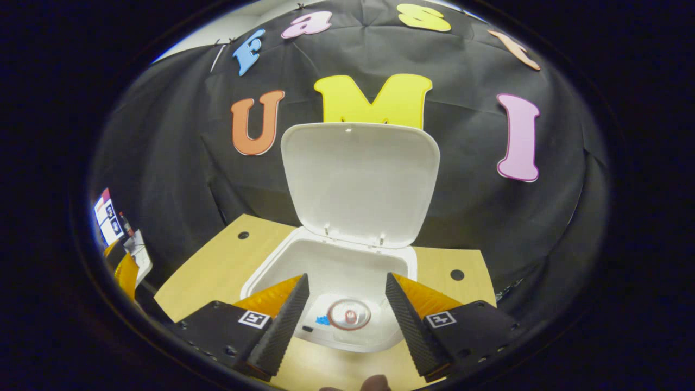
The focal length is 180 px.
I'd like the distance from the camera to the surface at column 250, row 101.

approximately 516 mm

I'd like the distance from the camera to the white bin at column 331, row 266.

approximately 313 mm

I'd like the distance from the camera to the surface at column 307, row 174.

approximately 225 mm

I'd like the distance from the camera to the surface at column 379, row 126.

approximately 160 mm

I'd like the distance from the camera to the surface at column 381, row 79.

approximately 378 mm

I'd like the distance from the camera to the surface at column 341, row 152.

approximately 191 mm

